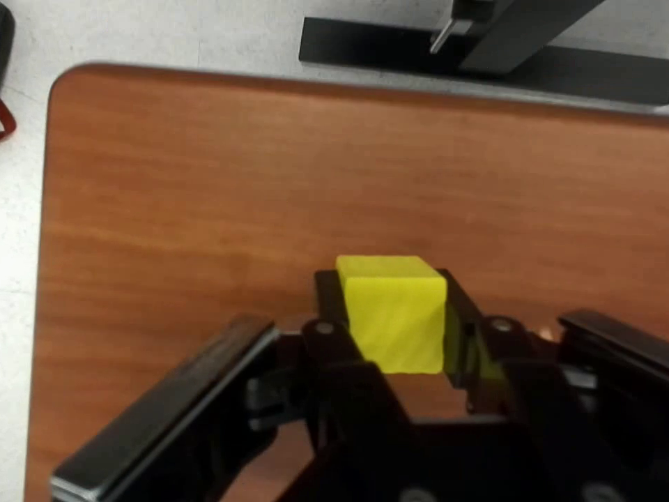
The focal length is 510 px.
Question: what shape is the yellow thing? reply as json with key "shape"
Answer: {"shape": "cube"}

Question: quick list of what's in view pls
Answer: yellow block, black gripper, brown tabletop, pale floor, black metal leg or frame, bit of something red and black at the left edge

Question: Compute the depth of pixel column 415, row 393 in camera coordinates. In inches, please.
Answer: 8.1 inches

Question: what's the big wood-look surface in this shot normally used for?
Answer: putting or working on things

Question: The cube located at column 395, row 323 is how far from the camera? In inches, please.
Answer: 6.1 inches

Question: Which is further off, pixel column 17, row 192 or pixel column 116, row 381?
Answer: Pixel column 17, row 192

